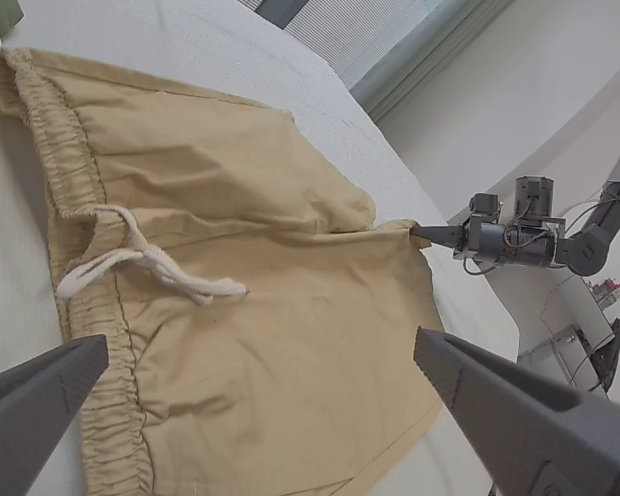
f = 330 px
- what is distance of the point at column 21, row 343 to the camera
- 0.120 m
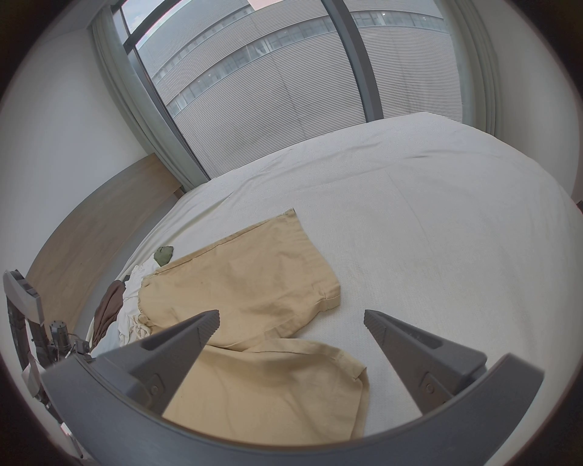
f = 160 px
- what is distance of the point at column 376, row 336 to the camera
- 0.073 m
